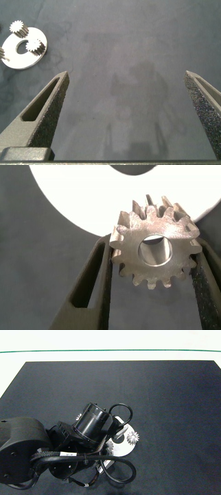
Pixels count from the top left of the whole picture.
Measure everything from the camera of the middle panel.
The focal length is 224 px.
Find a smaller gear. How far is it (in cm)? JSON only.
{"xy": [153, 272], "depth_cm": 10.7}
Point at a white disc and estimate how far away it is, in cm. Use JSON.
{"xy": [215, 181], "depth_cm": 14.7}
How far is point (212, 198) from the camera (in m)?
0.150
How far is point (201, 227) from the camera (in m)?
0.159
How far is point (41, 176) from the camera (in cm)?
15.1
